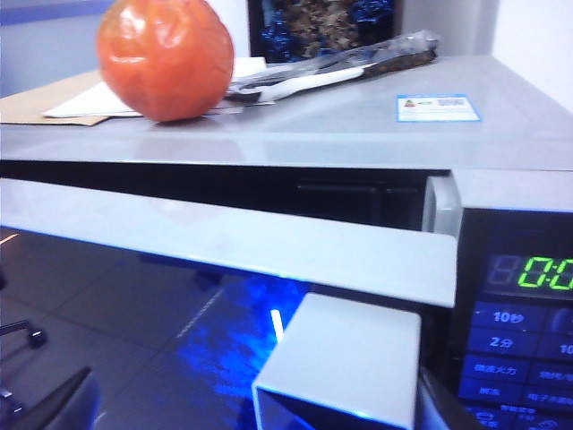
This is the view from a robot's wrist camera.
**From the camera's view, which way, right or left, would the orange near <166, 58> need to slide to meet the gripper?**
Right

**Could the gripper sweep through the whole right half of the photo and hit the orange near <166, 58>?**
No

